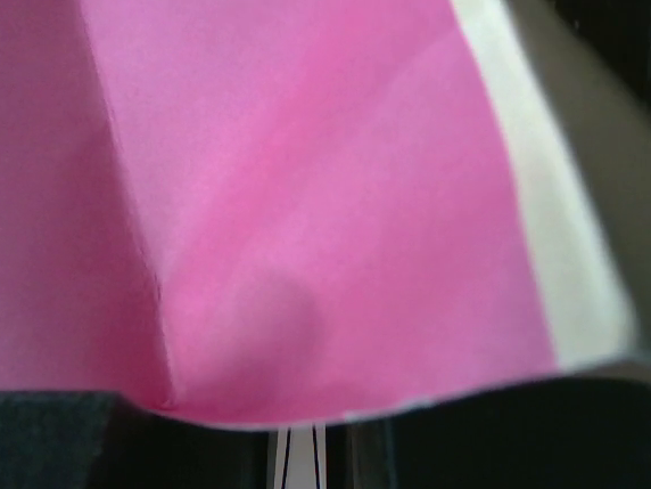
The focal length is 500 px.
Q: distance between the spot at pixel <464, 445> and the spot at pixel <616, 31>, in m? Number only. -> 0.062
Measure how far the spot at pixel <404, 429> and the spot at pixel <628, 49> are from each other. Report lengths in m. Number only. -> 0.061
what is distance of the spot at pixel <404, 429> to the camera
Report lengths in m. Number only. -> 0.033
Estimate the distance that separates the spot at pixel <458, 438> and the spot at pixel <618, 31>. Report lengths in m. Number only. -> 0.062
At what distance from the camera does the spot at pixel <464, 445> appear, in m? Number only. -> 0.031
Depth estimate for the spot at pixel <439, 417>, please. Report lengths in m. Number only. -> 0.033
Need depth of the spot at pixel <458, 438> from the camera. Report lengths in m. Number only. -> 0.032
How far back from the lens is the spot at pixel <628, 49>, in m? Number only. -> 0.065
